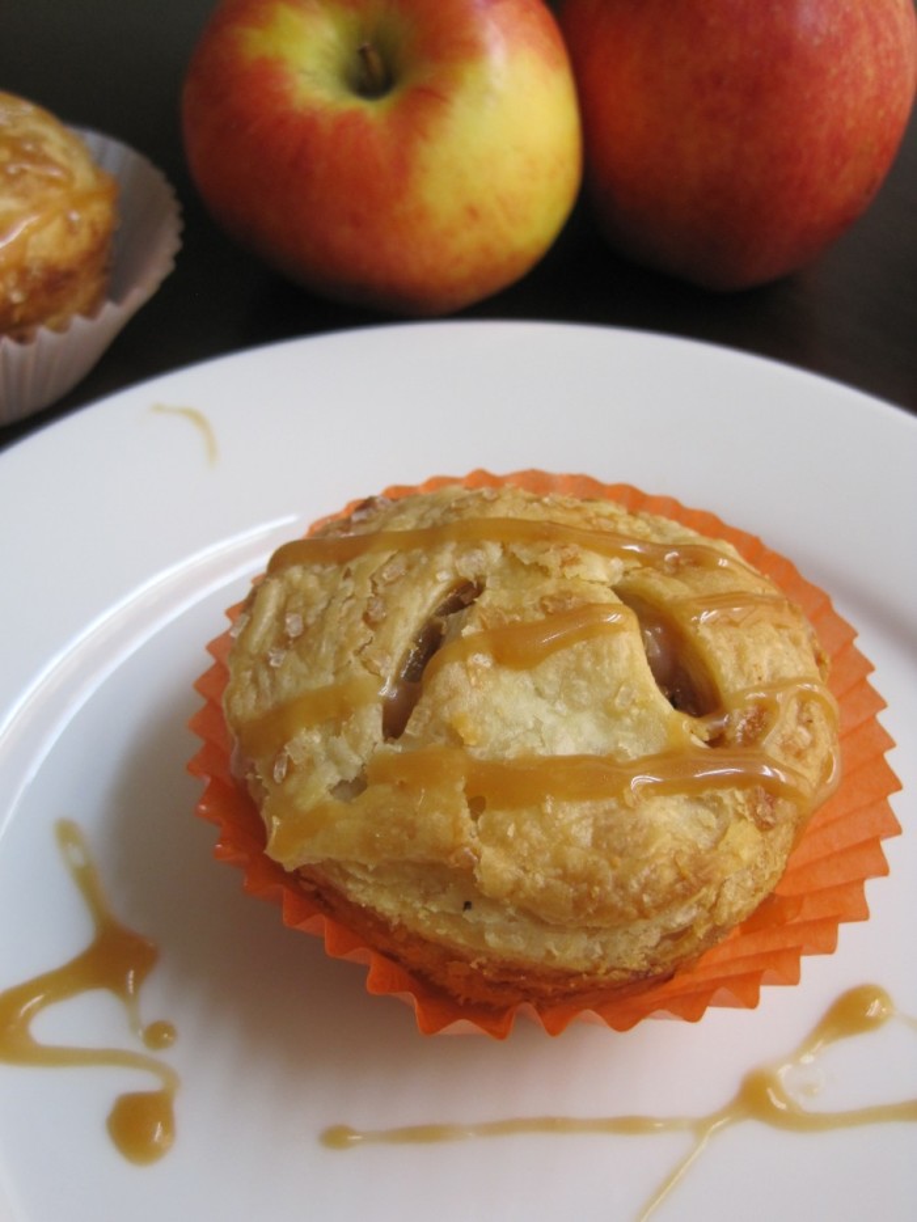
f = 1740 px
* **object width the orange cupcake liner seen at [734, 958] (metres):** 0.08
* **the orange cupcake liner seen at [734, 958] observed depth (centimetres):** 20
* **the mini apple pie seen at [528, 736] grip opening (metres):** 0.07
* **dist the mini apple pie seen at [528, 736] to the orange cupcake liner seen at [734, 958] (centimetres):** 4
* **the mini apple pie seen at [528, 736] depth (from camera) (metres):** 0.19
